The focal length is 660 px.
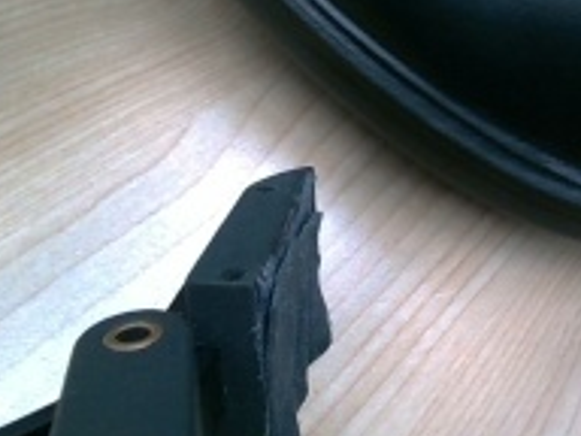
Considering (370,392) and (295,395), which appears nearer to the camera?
(295,395)

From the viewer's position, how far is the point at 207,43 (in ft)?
0.583

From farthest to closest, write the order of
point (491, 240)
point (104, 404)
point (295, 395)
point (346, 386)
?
point (491, 240) → point (346, 386) → point (295, 395) → point (104, 404)

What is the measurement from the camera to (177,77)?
172mm

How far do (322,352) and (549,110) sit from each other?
7.2 centimetres

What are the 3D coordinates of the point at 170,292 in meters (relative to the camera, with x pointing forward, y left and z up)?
(0.149, 0.025, -0.016)

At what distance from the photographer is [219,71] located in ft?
0.574

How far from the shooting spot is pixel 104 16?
0.579ft

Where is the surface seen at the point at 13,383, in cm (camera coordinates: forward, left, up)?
(13.8, 5.3, -3.2)

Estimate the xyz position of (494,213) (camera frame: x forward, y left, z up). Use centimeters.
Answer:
(16.9, -5.4, 0.1)

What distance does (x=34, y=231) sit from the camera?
15.1cm

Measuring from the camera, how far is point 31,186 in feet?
0.509

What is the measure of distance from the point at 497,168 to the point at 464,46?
28 millimetres

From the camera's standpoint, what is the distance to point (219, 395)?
7.9 cm

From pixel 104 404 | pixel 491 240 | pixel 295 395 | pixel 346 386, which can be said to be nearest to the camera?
pixel 104 404

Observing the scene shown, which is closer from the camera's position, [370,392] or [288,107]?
[370,392]

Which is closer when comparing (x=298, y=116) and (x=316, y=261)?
(x=316, y=261)

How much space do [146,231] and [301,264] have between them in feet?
0.226

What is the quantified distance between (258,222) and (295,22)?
7.8 centimetres

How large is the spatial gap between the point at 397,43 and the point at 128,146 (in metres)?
0.067

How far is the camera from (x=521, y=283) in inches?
6.36

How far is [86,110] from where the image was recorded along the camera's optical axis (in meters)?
0.165

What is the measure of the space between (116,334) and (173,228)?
81 millimetres
